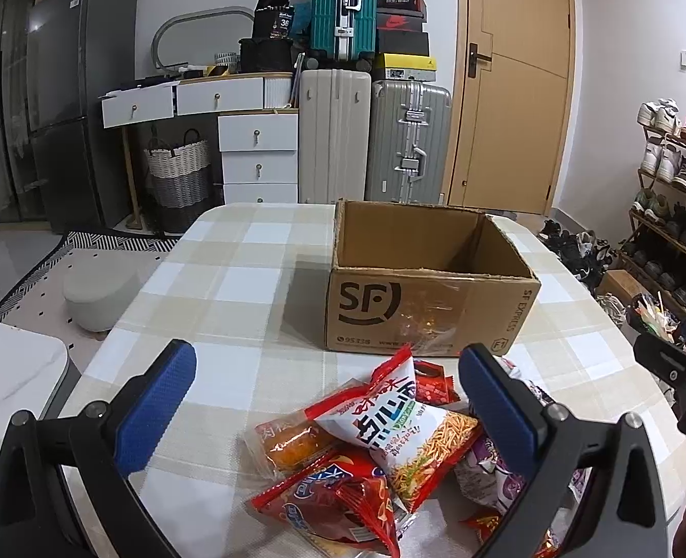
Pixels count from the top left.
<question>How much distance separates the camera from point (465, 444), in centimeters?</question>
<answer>19.7 cm</answer>
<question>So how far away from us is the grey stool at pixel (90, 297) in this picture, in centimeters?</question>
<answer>83.6 cm</answer>
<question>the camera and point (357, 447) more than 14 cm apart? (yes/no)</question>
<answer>yes</answer>
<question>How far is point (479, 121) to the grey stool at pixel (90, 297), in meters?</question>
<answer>2.700 m</answer>
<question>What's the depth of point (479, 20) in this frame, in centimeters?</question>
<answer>159.7 cm</answer>
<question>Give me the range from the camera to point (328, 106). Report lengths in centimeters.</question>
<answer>133.1 cm</answer>
